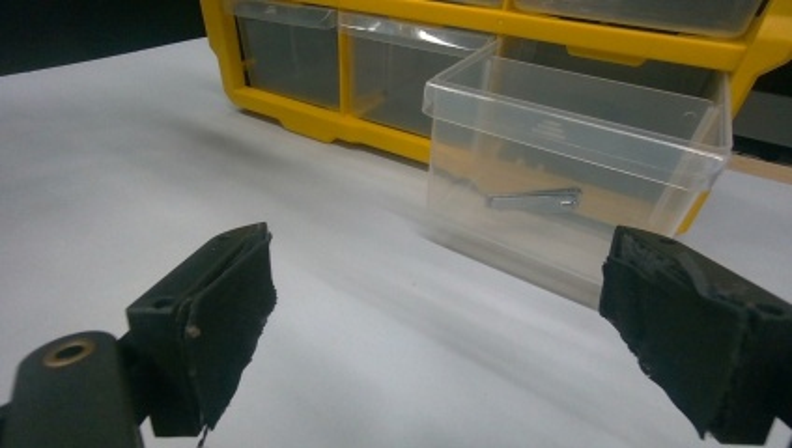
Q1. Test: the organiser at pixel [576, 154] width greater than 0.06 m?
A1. Yes

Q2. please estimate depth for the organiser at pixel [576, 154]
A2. About 6 in from the camera.

